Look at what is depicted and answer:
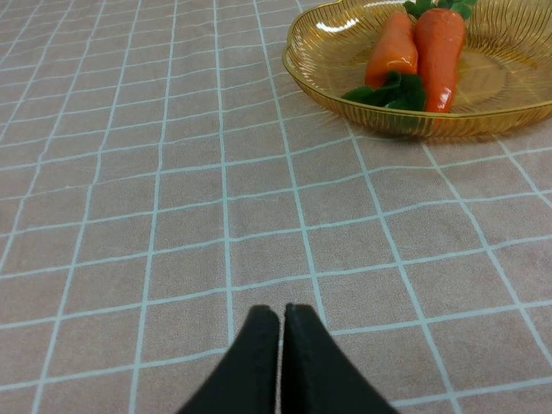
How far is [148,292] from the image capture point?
0.295 m

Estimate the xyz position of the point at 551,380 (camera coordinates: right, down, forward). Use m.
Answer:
(0.121, 0.077, 0.230)

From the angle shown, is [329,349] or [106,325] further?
[106,325]

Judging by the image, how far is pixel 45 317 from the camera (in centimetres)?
29.0

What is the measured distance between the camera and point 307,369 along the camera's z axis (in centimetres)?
8.6

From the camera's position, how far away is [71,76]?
526mm

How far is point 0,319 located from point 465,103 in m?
0.352

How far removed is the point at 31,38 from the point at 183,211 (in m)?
0.409

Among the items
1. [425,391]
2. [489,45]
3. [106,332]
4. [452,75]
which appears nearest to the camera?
[425,391]

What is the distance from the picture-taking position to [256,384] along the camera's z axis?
8.1 centimetres

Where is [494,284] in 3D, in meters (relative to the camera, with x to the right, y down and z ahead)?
(0.113, 0.040, 0.272)

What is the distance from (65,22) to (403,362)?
593 millimetres

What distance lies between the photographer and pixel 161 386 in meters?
0.250

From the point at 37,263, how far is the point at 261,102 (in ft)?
0.719

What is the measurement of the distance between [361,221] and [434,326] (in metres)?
0.083

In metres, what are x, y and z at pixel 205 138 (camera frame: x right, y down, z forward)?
(-0.056, -0.054, 0.410)

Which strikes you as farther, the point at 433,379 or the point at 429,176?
the point at 429,176

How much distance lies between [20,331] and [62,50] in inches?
15.50

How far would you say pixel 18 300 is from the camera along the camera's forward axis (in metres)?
0.303

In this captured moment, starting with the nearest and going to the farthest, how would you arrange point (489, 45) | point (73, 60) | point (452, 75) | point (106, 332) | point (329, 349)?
point (329, 349)
point (106, 332)
point (452, 75)
point (489, 45)
point (73, 60)

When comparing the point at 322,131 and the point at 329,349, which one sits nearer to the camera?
the point at 329,349

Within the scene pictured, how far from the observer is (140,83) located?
1.627 feet

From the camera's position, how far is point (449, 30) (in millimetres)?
422
